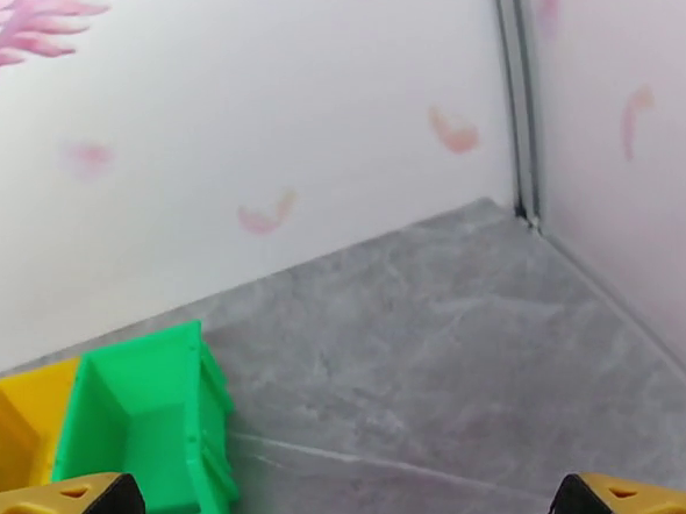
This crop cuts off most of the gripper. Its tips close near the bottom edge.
Q1. Say the depth of the green container at (149, 408).
A1. 41.0 cm.

Q2. Say the depth of the yellow bin at (9, 450).
A2. 34.9 cm.

Q3. Is the green container at (149, 408) on the gripper's right or left side?
A3. Left.

Q4. What lateral correction lines the TCP up with the yellow bin at (9, 450)?
A4. 31.8 cm to the left.

